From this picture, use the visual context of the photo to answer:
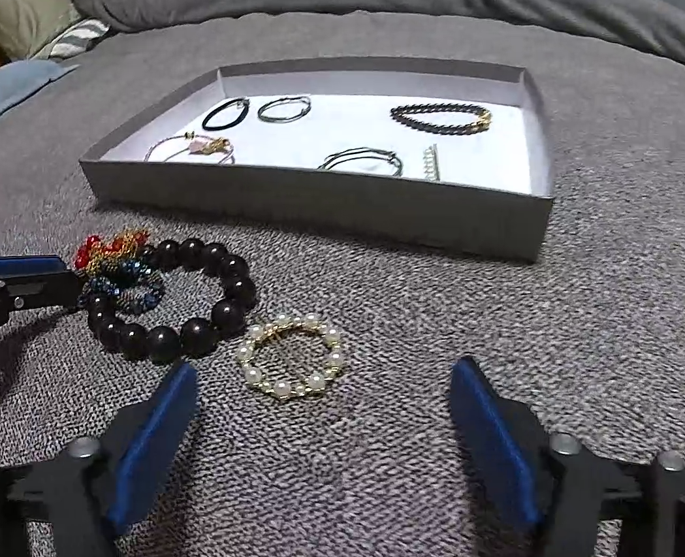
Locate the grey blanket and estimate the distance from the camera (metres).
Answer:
(652, 292), 0.147 metres

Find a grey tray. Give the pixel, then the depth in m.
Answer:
(325, 203), 0.186 m

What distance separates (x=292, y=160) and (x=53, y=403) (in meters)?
0.203

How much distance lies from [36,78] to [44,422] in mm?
865

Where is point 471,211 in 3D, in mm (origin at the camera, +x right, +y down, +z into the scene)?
(55, -28, 163)

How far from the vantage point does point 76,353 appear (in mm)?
154

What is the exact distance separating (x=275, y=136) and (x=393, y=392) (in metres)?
0.224

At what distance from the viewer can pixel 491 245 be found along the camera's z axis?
172mm

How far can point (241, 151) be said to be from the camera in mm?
278

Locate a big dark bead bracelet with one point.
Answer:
(174,298)

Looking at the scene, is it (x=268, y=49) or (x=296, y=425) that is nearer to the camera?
(x=296, y=425)

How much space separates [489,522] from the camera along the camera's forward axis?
96 millimetres

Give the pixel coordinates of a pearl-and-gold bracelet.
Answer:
(291, 360)

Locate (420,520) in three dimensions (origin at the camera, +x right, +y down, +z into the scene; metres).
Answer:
(0.023, 0.070, 0.099)

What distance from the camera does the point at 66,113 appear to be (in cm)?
43.9

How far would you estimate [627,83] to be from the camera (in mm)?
350

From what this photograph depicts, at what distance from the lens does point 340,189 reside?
17.7 centimetres

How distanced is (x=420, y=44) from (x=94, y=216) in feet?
1.407

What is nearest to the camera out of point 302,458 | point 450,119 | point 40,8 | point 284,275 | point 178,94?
point 302,458

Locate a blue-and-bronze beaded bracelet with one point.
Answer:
(123, 288)

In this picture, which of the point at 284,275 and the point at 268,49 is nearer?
the point at 284,275

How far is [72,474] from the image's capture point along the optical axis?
5.9cm
